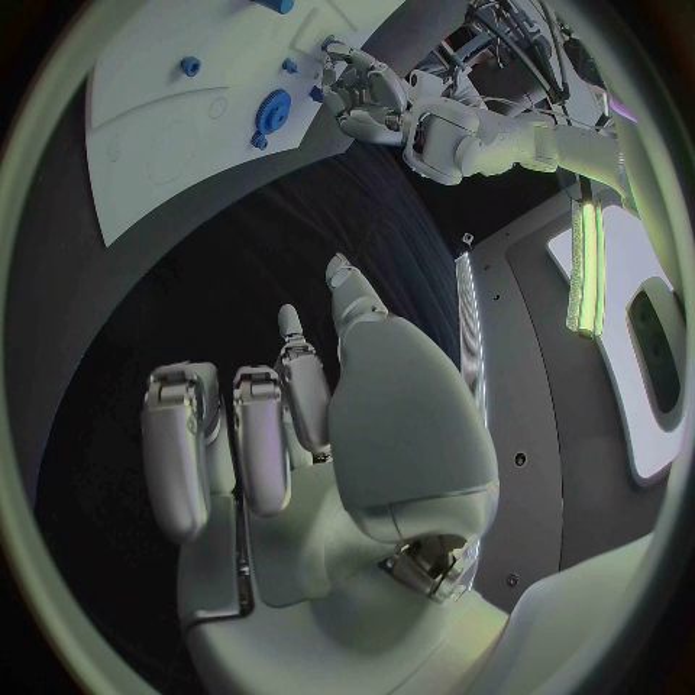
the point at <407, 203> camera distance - 6.4 feet
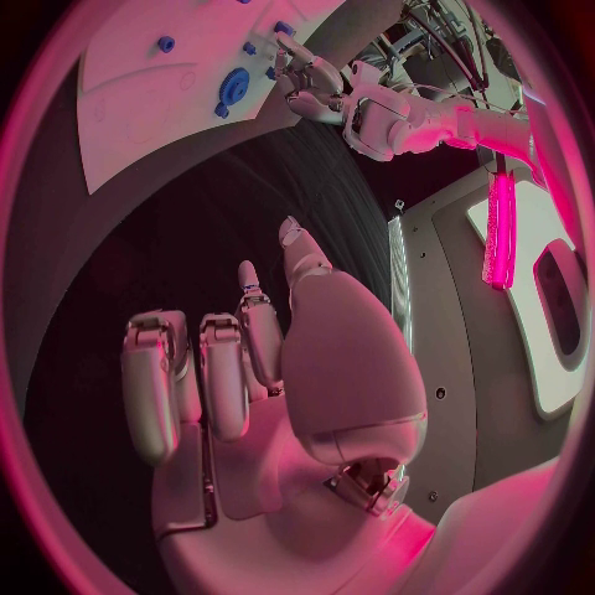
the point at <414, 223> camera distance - 6.9 feet
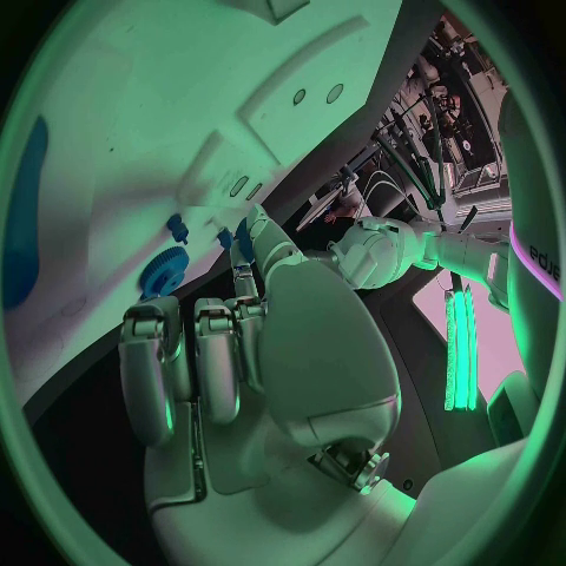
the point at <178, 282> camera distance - 0.5 feet
